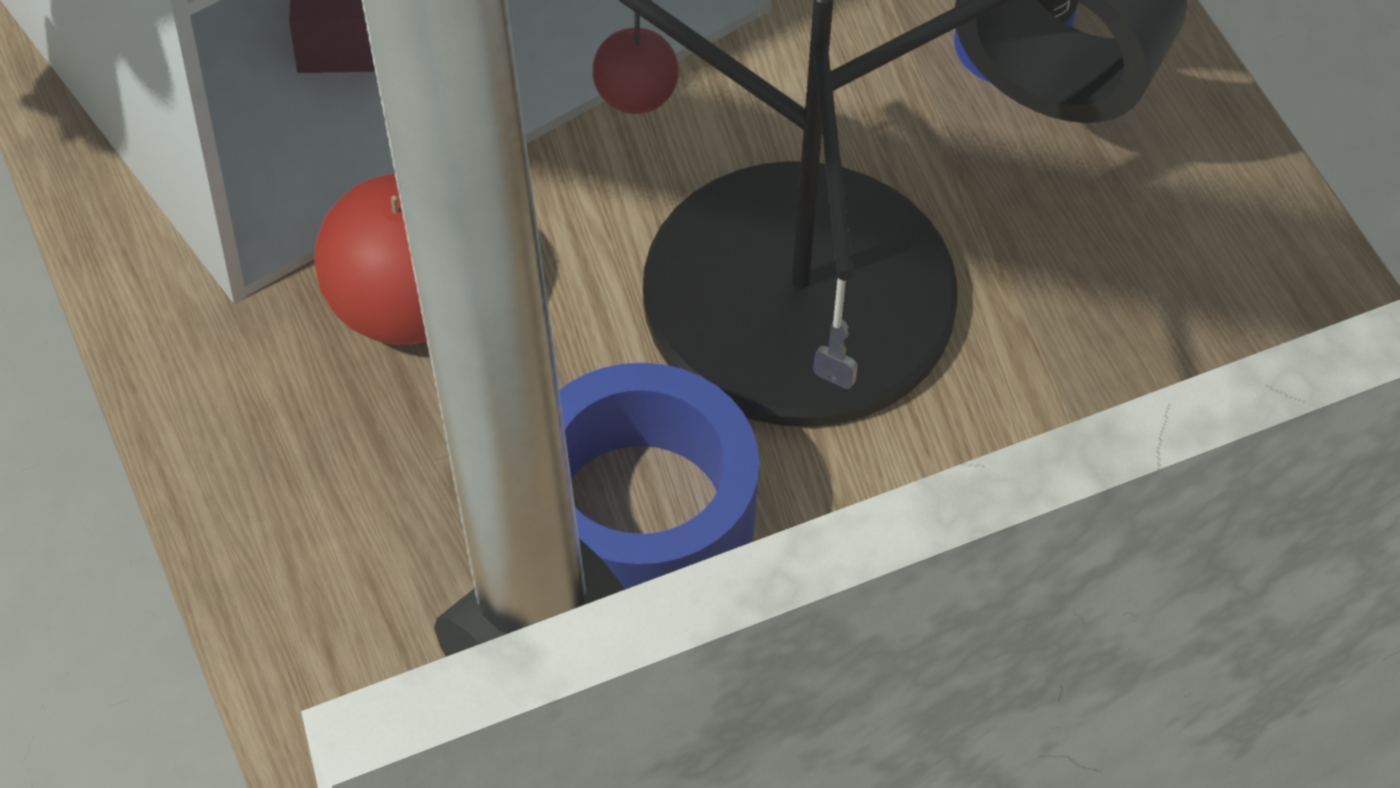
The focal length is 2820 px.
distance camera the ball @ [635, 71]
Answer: 127.6 cm
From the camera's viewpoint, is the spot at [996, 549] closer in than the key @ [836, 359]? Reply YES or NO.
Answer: YES
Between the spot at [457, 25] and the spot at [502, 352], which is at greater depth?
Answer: The spot at [502, 352]
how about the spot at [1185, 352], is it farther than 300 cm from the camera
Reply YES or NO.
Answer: NO
